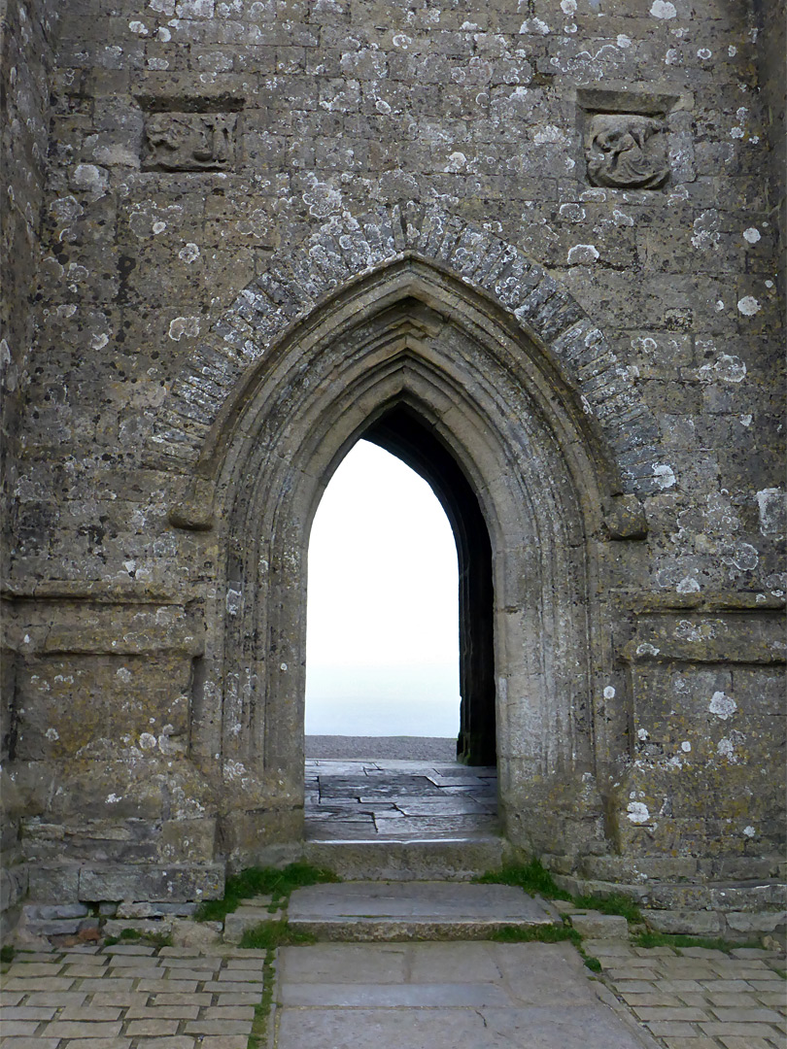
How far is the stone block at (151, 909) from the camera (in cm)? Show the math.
Edge pixels: (116, 910), (195, 910)
Real size ~ 36.4 cm
Size in the image = 195 - 116 = 79 px
Focal length ~ 870 px
Distance from the camera = focal length * real size / size in the image = 870 * 36.4 / 79 = 400.9 cm
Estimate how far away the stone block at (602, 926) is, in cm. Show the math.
Edge pixels: (570, 923), (628, 925)
Real size ~ 26.5 cm
Size in the image = sqrt((628 - 570)**2 + (925 - 923)**2) = 58 px
Distance from the camera = focal length * real size / size in the image = 870 * 26.5 / 58 = 397.5 cm
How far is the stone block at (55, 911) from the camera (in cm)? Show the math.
Edge pixels: (23, 912), (87, 910)
Real size ~ 29.2 cm
Size in the image = sqrt((87 - 23)**2 + (912 - 910)**2) = 64 px
Distance from the camera = focal length * real size / size in the image = 870 * 29.2 / 64 = 396.9 cm
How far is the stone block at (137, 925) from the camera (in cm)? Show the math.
Edge pixels: (102, 927), (171, 927)
Real size ~ 31.1 cm
Size in the image = 171 - 102 = 69 px
Distance from the camera = focal length * real size / size in the image = 870 * 31.1 / 69 = 392.1 cm
